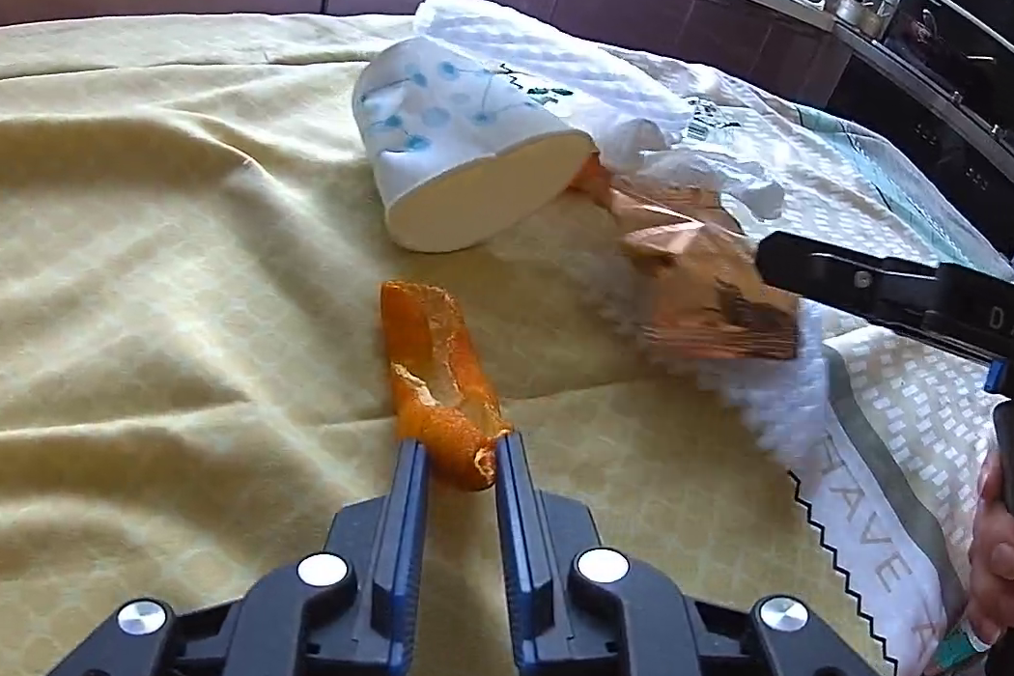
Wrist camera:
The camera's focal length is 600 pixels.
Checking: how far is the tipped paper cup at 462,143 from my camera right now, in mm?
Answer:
203 millimeters
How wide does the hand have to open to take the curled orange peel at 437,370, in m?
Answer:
0.027 meters
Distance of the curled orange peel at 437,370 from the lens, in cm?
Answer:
16.0 centimeters
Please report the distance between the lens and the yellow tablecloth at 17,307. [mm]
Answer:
148 millimeters
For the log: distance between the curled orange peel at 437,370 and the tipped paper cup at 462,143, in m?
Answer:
0.085 meters
